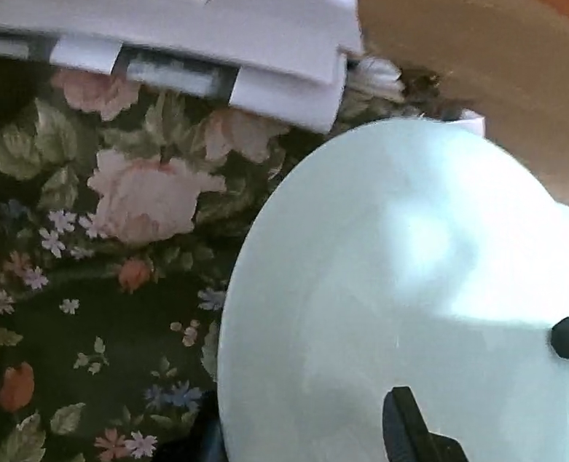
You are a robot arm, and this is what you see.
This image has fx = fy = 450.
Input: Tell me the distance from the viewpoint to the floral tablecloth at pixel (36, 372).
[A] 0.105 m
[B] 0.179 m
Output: [B]
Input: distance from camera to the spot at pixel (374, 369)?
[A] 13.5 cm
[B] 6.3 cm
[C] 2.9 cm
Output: [A]
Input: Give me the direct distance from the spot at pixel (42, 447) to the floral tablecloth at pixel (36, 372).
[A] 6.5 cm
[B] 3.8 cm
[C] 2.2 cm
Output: [B]
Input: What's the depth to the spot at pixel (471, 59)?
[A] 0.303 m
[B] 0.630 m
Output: [A]
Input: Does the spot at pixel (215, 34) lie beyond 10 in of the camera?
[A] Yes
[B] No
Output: [B]
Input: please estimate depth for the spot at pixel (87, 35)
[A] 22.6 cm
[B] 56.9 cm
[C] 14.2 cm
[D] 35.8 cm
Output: [C]
